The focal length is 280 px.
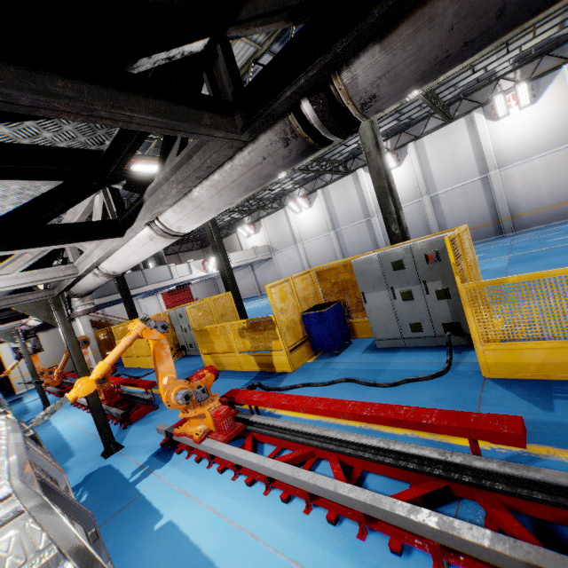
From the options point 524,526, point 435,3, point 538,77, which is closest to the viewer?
point 435,3

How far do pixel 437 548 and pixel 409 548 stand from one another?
306mm

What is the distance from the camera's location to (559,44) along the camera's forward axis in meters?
14.8

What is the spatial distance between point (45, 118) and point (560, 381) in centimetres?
626

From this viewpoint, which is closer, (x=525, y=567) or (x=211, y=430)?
(x=525, y=567)

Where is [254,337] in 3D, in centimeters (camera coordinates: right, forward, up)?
(-81, 770, -146)

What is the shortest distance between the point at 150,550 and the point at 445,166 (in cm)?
2305

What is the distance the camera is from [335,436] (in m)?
3.52

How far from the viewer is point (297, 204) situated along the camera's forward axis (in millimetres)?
27375

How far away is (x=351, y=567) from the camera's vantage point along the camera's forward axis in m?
2.40

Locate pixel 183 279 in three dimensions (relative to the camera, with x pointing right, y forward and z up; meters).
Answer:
(-8.16, 23.00, 0.40)

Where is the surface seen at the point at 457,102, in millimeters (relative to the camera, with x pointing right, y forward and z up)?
(11006, 18016, 11513)

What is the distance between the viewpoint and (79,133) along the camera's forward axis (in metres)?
2.42

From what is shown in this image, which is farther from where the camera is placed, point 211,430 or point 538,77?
point 538,77

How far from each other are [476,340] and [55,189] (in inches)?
220

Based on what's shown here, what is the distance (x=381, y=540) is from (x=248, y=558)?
1292 mm

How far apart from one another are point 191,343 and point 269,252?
64.2 feet

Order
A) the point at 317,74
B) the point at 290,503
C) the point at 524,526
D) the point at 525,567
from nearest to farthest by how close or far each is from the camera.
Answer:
1. the point at 317,74
2. the point at 525,567
3. the point at 524,526
4. the point at 290,503

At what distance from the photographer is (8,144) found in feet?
7.48

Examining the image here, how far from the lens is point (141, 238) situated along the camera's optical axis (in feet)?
10.2

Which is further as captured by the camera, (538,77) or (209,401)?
(538,77)

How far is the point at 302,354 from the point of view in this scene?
742 centimetres

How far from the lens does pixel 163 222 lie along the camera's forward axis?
108 inches
